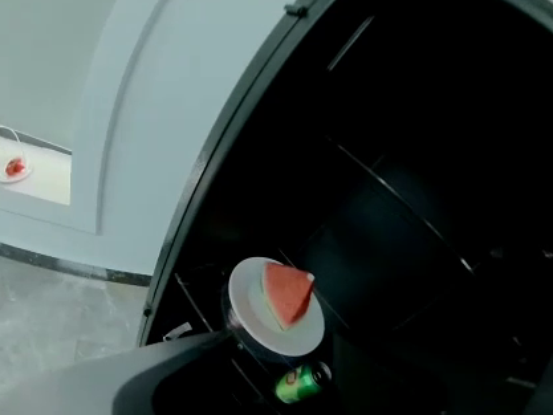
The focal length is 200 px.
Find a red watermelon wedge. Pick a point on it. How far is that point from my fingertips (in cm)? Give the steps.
Where the fingertips would meet: pixel (298, 327), depth ≈ 11.0 cm
Red watermelon wedge: pixel (288, 291), depth ≈ 24.9 cm
Forward = object depth − fingertip depth = 24.9 − 11.0 = 13.9 cm
Right of the fingertips ≈ -0.4 cm
Down from the fingertips ≈ 1.7 cm
Distance = √(forward² + right² + down²) = √(13.9² + (-0.4)² + 1.7²) = 14.0 cm
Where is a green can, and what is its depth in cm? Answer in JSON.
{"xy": [299, 385], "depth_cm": 33.4}
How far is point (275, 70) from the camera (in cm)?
12.0
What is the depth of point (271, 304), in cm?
25.0
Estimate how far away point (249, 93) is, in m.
0.133
